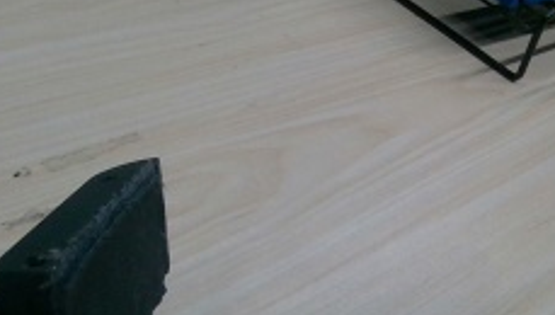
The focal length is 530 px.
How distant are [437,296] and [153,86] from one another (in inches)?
6.48

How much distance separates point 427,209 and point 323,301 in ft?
0.208

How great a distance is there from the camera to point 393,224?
206 millimetres

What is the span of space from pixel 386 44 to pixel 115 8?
0.160 metres

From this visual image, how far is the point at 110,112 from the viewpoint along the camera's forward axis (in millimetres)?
246

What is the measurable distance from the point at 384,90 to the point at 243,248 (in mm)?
123

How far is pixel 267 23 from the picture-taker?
313 millimetres

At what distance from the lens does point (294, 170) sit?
0.737 feet

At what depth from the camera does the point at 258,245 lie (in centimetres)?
19.6

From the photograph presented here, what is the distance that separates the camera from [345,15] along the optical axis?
1.070ft

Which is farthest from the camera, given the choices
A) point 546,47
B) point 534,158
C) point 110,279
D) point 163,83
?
point 546,47

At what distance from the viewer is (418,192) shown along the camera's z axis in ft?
0.721

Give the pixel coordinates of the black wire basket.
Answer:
[507, 61]

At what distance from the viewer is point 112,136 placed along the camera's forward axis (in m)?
0.235

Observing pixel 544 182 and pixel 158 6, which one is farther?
pixel 158 6

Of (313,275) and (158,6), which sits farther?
(158,6)

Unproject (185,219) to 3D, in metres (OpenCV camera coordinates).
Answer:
(-0.034, 0.023, 0.203)

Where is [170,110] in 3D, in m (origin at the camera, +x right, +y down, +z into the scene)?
(-0.049, -0.022, 0.250)
